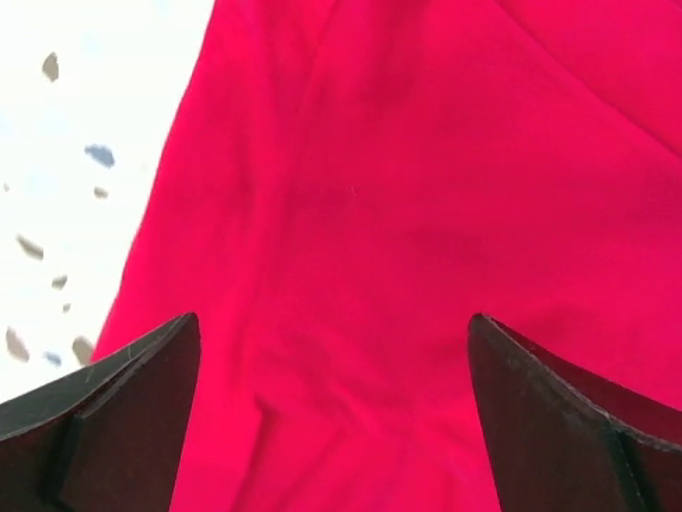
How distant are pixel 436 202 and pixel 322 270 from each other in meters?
0.058

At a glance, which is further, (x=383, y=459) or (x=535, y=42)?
(x=383, y=459)

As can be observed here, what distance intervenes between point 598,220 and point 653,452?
178 millimetres

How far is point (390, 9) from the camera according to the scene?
0.210 meters

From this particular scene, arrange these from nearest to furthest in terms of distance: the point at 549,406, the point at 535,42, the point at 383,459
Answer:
the point at 549,406, the point at 535,42, the point at 383,459

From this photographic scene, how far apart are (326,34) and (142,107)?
3.47 inches

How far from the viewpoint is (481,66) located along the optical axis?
0.212 metres

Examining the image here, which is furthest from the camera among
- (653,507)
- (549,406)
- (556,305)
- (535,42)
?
(556,305)

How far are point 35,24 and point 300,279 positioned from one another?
160 mm

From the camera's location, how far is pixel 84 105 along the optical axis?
24.5cm

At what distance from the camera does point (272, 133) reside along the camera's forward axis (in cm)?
23.3

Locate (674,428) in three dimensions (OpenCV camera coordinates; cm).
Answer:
(4.5, 2.3, 7.3)

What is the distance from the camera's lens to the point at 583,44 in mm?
205

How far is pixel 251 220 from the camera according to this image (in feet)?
0.801

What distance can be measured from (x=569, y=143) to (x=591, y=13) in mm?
47

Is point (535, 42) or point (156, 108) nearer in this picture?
point (535, 42)

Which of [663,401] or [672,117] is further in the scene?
[663,401]

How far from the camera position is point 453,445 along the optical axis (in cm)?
25.8

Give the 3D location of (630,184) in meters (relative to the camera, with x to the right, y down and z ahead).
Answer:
(0.114, -0.028, 0.217)

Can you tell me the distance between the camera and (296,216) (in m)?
0.240

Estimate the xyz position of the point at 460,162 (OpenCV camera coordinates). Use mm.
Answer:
(48, -38, 223)

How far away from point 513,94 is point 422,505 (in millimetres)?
196

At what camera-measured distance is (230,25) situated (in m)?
0.225
